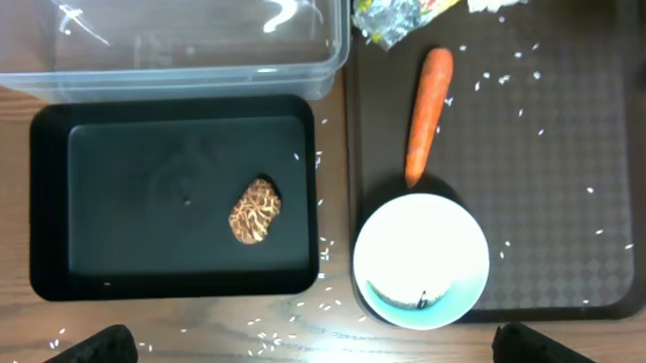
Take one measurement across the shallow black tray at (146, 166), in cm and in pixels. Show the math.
Physical span ≈ 27.1 cm
Edge pixels: (30, 203), (314, 194)
Apparent span = √((314 - 30)² + (203 - 194)²) = 284 px
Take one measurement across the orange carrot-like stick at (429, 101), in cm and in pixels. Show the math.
Physical span ≈ 13.8 cm
Edge pixels: (408, 186), (443, 47)
Apparent span = √((443 - 408)² + (186 - 47)²) = 143 px
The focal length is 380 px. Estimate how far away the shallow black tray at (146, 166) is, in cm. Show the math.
Distance from the camera = focal length · physical span / apparent span = 380 · 27.1 / 284 = 36.3 cm
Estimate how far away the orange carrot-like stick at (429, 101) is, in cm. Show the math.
Distance from the camera = focal length · physical span / apparent span = 380 · 13.8 / 143 = 36.7 cm
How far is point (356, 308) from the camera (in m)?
0.382
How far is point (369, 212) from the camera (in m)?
0.384
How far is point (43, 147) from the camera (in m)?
0.364
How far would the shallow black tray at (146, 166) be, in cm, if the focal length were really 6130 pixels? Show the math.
Distance from the camera = focal length · physical span / apparent span = 6130 · 27.1 / 284 = 584.9 cm
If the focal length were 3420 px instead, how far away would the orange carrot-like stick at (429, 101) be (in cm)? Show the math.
Distance from the camera = focal length · physical span / apparent span = 3420 · 13.8 / 143 = 330.0 cm
